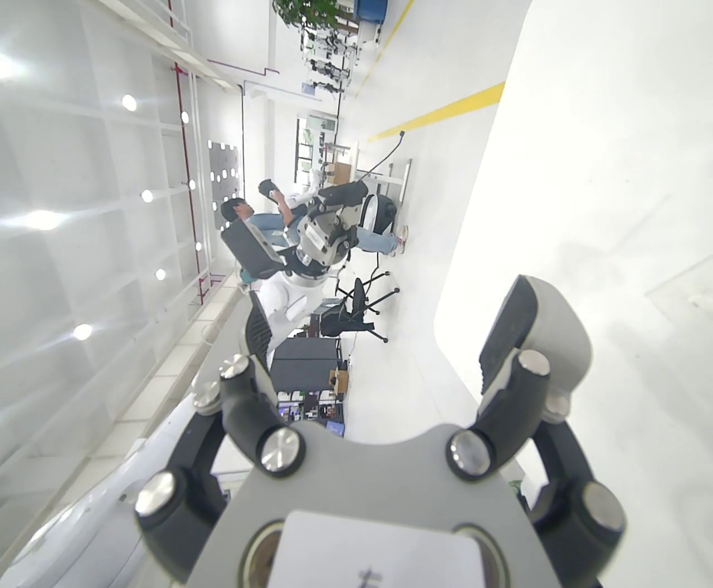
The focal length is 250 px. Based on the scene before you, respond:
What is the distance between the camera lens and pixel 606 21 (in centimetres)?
24.9

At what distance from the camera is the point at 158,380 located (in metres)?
4.850

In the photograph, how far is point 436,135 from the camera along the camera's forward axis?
2076 millimetres

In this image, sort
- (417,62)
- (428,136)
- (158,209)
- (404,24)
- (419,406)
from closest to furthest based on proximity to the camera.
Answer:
1. (419,406)
2. (428,136)
3. (417,62)
4. (404,24)
5. (158,209)

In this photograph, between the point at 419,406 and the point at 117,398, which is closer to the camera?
the point at 419,406

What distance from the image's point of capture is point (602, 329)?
0.229 metres

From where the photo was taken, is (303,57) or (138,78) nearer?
(138,78)

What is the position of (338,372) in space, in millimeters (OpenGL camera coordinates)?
(-687, -1715, -4370)

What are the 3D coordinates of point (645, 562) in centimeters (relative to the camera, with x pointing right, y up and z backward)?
(20.5, -22.0, -18.5)

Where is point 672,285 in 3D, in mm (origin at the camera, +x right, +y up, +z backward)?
(219, -8, -185)

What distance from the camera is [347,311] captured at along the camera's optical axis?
2.853m

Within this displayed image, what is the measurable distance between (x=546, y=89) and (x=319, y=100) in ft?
23.462

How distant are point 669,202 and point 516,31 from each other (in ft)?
5.622

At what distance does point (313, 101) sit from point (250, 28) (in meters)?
1.600

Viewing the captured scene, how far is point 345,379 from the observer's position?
4421 mm

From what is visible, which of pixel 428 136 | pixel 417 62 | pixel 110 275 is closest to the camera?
pixel 428 136

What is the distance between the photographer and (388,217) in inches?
112.44

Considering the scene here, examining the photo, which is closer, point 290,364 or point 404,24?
point 404,24

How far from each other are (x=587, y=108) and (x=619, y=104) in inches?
1.31

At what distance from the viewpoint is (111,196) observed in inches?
154.94

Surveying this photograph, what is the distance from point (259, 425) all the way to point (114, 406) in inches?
253.68

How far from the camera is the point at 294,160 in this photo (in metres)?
6.204

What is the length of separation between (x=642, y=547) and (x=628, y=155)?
1.051 feet
